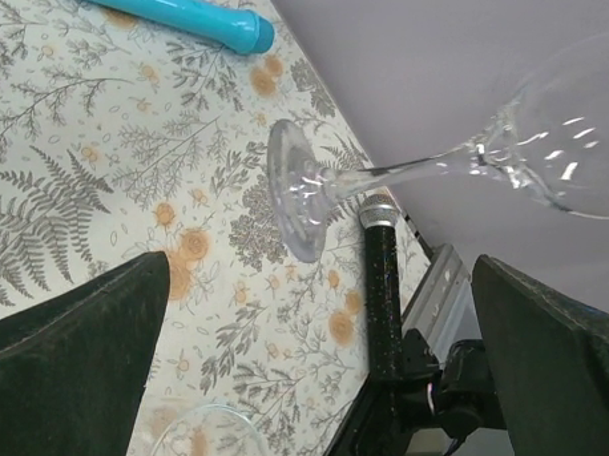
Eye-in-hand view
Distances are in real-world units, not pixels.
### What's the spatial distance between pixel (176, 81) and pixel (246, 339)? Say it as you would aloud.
eleven inches

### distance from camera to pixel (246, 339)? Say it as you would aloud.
twenty inches

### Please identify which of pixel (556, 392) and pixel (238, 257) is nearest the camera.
pixel (556, 392)

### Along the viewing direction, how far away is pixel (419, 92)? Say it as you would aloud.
twenty-seven inches

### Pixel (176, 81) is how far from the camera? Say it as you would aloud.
twenty-one inches

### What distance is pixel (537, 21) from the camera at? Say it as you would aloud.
twenty-three inches

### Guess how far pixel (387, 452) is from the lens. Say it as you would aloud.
twenty-three inches

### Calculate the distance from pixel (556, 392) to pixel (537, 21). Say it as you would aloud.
twenty-four inches

